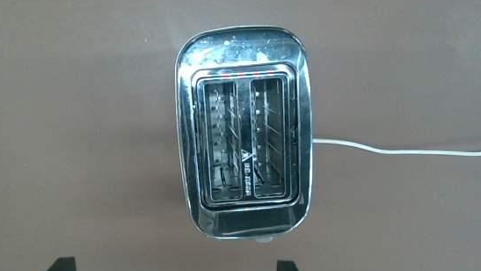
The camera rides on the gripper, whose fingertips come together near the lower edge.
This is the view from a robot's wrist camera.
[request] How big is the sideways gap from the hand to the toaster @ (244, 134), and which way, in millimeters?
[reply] right 63 millimetres
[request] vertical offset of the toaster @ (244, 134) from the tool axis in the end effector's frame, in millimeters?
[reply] up 44 millimetres
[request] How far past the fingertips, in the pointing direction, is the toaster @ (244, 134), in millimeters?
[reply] roughly 239 millimetres
